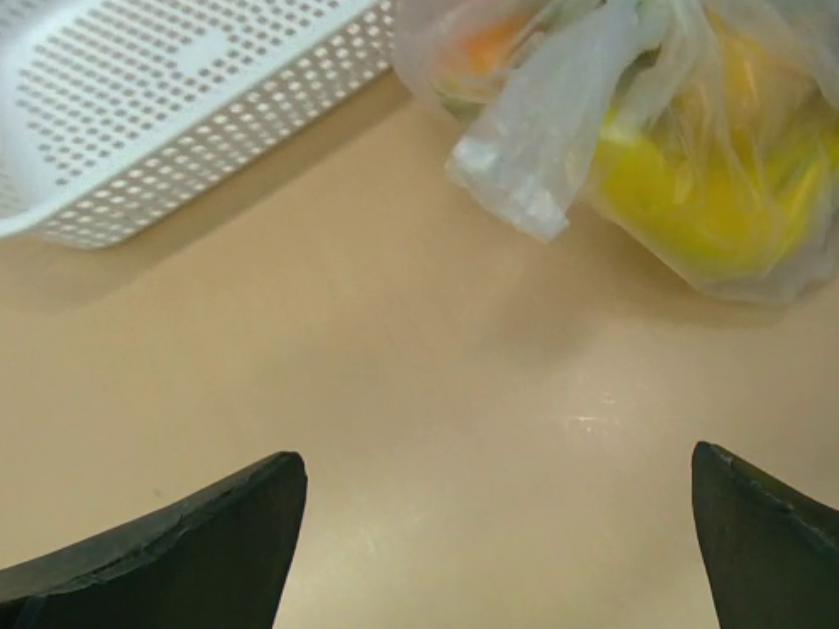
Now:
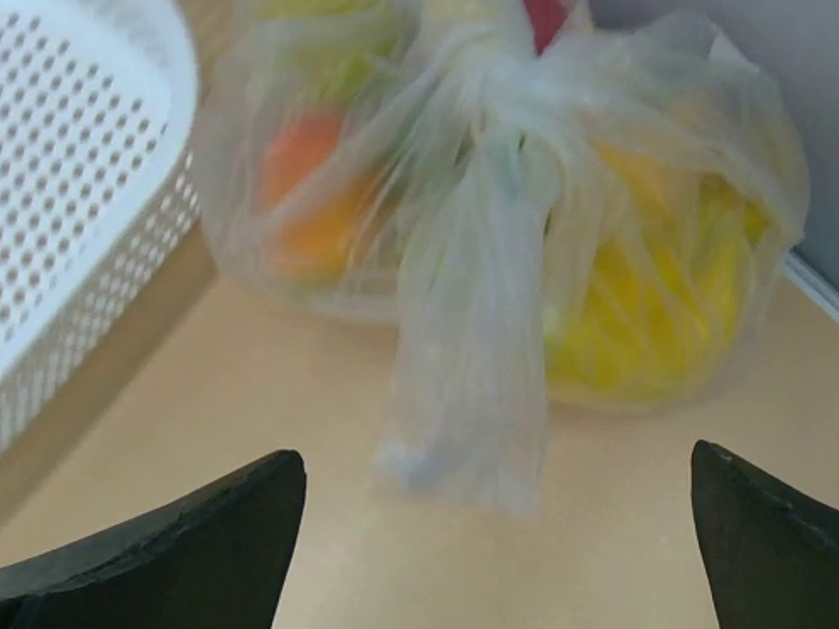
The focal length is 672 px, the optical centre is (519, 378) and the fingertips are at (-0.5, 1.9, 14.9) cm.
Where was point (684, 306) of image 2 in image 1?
[750, 184]
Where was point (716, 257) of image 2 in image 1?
[795, 167]
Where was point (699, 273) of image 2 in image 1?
[772, 165]
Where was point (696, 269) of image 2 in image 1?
[769, 160]
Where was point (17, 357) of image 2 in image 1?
[205, 115]
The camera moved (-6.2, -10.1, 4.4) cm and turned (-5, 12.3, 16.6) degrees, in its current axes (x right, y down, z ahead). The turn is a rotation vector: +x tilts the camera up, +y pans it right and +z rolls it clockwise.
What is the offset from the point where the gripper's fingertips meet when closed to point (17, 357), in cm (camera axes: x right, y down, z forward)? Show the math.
Match in image 1: (205, 115)
Lens distortion: small
With the camera's turn undone = (205, 115) rotated by (5, -12.3, -16.6) degrees = (-97, 144)
Shift in y = 144 - 357 = -213 px
Pixels from centre = 144 - 378 = -234 px
Depth = (focal length * move down - pixels from centre * move ahead) / shift = (672 * (-10.1) - (-234) * 4.4) / (-213) = (-6787.2 - (-1029.6)) / (-213) = -5757.6 / (-213) = 27.0 cm
Right of the camera: about -20.5 cm
Down from the camera: about -0.9 cm
Offset = (right, down, depth) - fingertips = (-20.5, -0.9, 27.0) - (-0.5, 1.9, 14.9) = (-20.0, -2.8, 12.1) cm
If I closed now, would that point be between the fingertips? no
